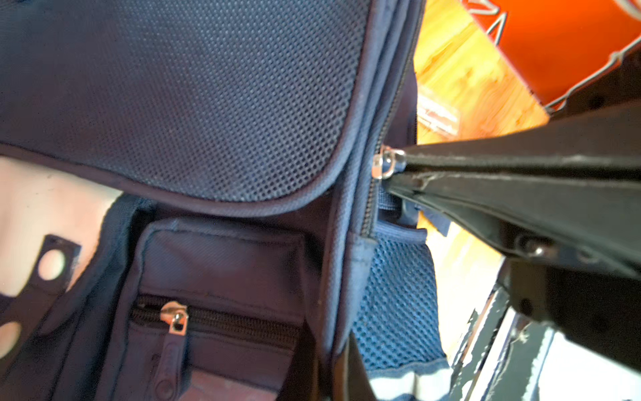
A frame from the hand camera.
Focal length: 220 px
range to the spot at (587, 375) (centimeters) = 33
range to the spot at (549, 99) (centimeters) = 48
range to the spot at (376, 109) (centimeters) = 8
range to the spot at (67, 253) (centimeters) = 10
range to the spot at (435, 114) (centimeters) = 32
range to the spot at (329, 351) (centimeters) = 7
